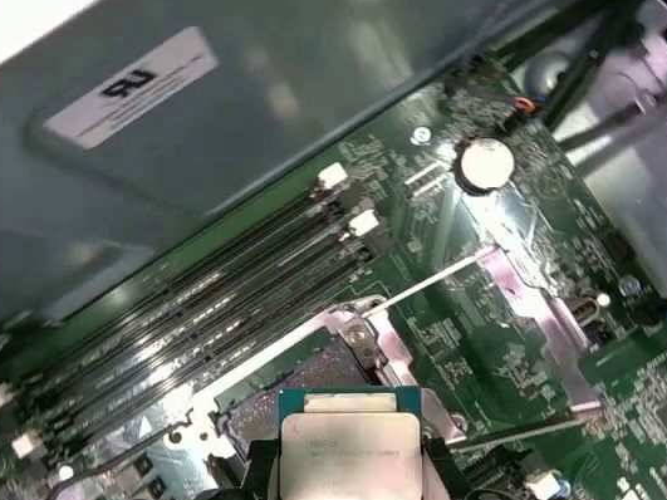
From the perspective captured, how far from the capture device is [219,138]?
0.132m

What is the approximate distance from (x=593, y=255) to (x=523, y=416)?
0.069 metres

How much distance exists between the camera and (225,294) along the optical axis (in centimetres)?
19.4

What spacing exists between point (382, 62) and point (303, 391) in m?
0.105

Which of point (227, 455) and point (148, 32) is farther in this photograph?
point (227, 455)

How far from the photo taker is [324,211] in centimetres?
19.1

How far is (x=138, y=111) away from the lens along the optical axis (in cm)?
9.5

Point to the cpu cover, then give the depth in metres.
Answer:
[547,322], 0.153 metres

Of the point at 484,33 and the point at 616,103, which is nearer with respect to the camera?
the point at 484,33

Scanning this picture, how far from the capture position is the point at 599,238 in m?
0.199

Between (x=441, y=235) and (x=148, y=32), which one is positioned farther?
(x=441, y=235)

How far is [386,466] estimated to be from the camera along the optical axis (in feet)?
0.488

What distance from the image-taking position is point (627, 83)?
0.220 m

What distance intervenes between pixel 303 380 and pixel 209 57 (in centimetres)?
13.0

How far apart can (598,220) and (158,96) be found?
17.4 centimetres

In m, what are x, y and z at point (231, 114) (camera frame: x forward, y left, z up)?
(0.123, 0.025, 0.033)

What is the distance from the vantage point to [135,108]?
0.093 metres

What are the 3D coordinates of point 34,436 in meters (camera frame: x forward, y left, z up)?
(0.175, 0.109, -0.068)
